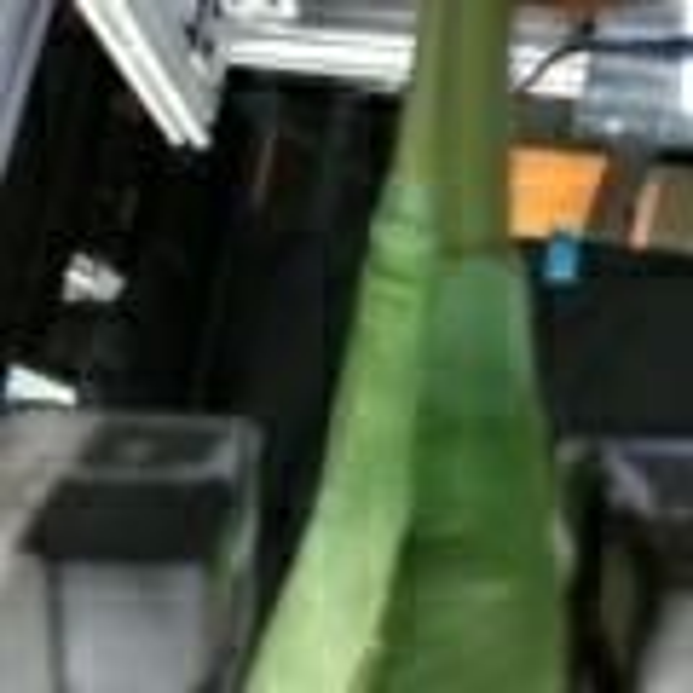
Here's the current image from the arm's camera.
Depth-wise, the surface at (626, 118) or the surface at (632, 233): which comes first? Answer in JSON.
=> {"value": "surface at (626, 118)"}
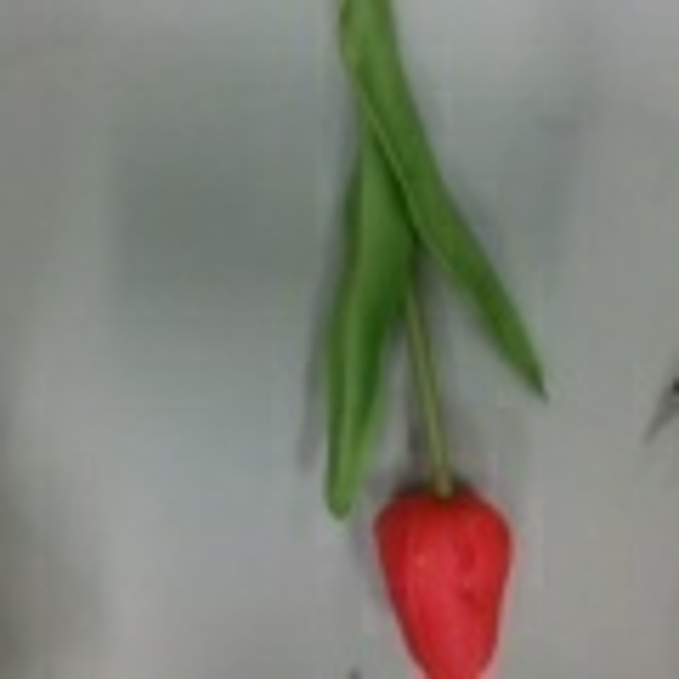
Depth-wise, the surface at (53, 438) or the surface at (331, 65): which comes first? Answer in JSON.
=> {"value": "surface at (331, 65)"}
